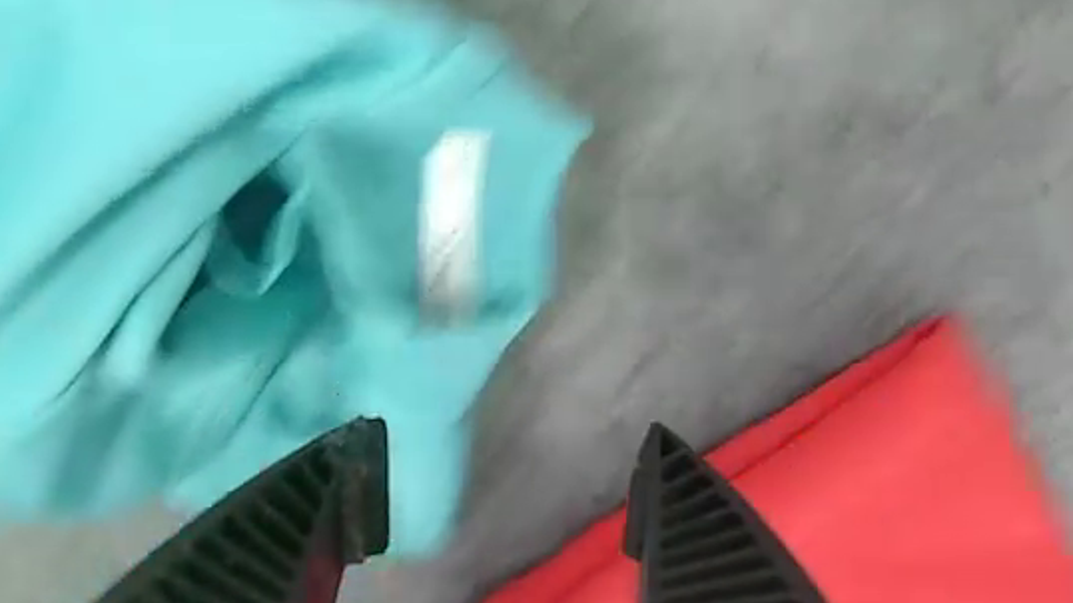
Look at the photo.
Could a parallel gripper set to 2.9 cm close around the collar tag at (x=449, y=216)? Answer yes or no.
yes
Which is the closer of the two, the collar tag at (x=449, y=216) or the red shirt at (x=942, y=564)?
the collar tag
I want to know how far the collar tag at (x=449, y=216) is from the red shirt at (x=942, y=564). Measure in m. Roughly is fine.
0.17 m
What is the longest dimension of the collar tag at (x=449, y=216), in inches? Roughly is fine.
2 in
